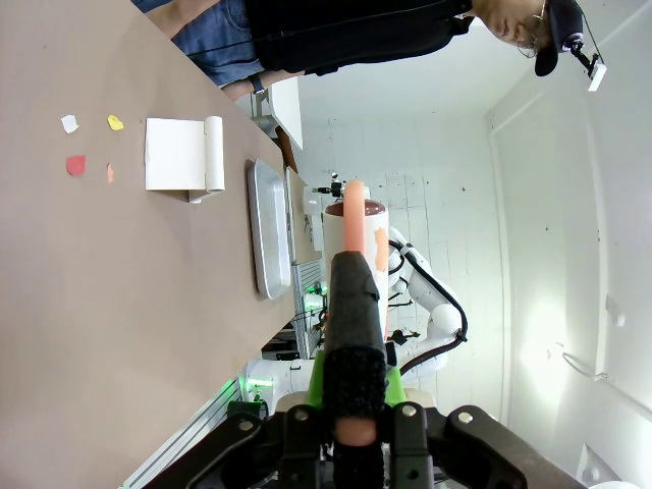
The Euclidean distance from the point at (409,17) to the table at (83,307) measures 0.79 m.
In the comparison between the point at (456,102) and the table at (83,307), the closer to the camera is the table at (83,307).
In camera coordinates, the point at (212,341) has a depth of 0.61 m.
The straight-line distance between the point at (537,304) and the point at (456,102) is 2.21 m.
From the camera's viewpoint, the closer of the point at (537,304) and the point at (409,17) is the point at (409,17).
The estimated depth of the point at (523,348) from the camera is 3.37 m.
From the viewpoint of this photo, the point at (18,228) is 0.24 m away.
